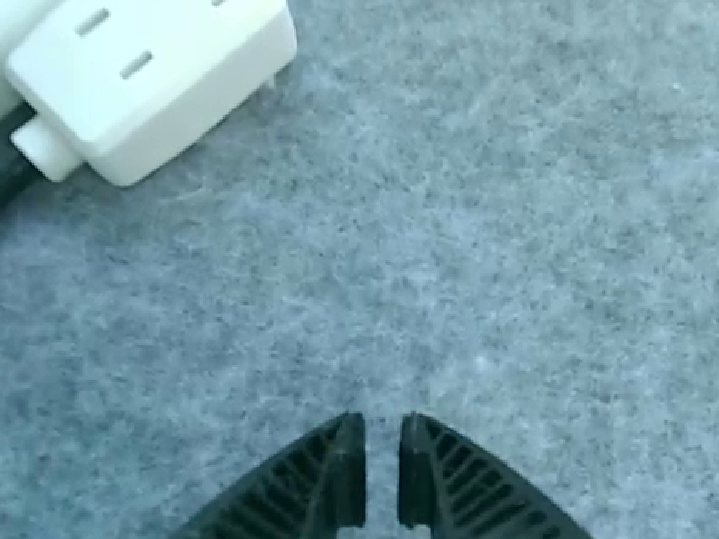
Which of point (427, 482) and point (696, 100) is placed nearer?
point (427, 482)

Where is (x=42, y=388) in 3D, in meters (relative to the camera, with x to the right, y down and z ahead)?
(-0.059, 0.023, 0.136)

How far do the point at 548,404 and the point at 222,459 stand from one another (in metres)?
0.063

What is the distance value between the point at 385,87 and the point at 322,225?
1.34 inches

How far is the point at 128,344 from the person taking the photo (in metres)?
0.138

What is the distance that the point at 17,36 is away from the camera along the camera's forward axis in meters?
0.134

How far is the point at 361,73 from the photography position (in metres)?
0.152

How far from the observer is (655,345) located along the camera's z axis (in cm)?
13.4

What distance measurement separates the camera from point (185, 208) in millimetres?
145

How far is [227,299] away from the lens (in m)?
0.140

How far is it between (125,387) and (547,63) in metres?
0.110

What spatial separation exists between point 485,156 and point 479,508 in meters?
0.078

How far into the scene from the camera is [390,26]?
0.155 metres

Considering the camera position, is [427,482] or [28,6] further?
[28,6]

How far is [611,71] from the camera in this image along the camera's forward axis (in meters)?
0.151

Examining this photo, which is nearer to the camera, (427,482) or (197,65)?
(427,482)

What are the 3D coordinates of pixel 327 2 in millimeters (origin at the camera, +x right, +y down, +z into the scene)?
(-7, -59, 157)

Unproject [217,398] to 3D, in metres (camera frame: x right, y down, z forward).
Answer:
(-0.027, 0.025, 0.135)

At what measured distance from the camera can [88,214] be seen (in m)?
0.145

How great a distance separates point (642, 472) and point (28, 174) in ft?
0.431

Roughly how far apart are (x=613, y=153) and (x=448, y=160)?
36mm
